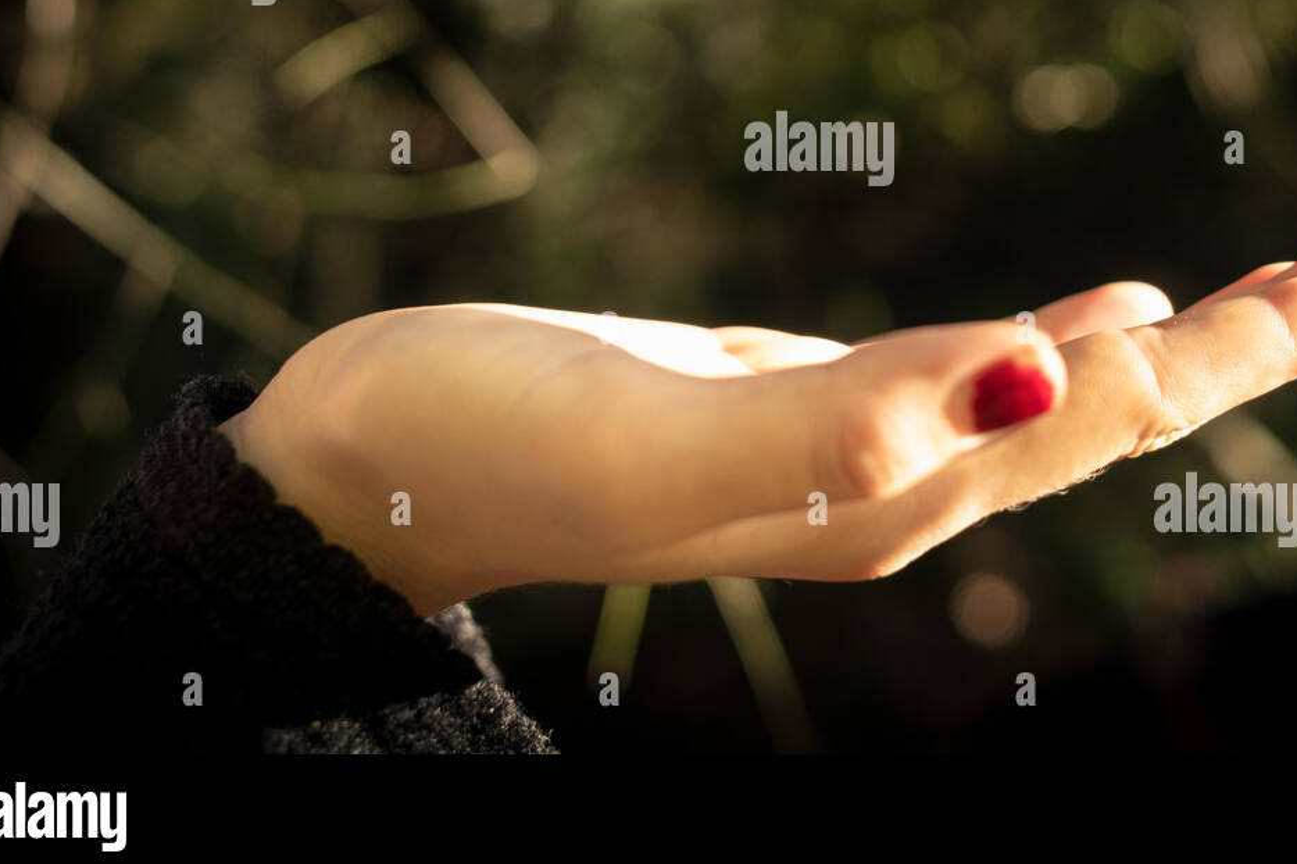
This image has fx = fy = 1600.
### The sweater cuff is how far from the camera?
22.9 centimetres

